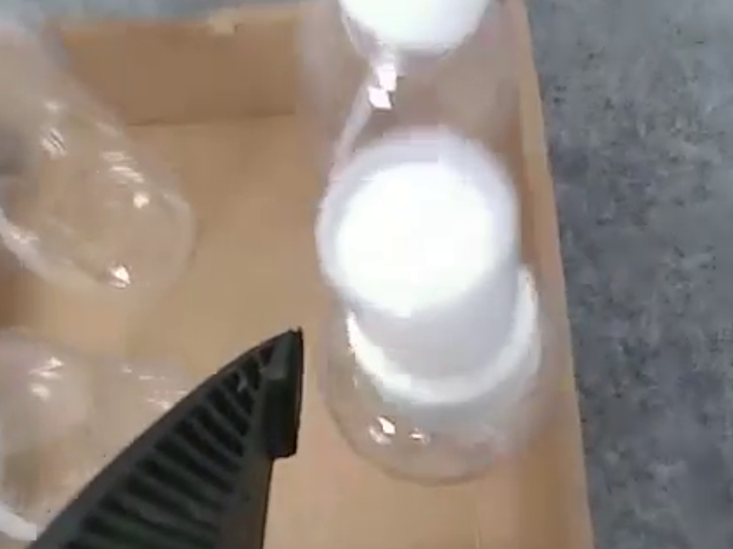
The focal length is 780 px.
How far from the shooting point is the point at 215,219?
24.7 cm

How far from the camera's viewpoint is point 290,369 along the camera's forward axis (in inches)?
5.11

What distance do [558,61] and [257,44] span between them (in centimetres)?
9.5

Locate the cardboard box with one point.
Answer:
(557, 342)

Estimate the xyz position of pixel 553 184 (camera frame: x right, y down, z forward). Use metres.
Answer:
(0.056, -0.027, 0.231)

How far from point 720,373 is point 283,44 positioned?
14.9cm

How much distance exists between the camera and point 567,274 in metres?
0.223

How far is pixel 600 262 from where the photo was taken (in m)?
0.222

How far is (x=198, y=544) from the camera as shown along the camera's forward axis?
0.092m

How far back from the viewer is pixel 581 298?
0.221m

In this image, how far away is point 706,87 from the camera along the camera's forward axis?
0.231m

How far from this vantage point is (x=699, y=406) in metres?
0.207

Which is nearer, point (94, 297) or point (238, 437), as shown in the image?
point (238, 437)

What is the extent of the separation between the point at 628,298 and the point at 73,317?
0.164 meters

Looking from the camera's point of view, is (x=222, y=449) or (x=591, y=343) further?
(x=591, y=343)

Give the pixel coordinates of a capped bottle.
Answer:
(428, 272)

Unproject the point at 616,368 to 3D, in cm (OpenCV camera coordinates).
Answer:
(6.8, 2.6, 21.3)

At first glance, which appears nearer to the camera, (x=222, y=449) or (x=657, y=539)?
(x=222, y=449)

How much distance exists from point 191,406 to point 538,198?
102mm
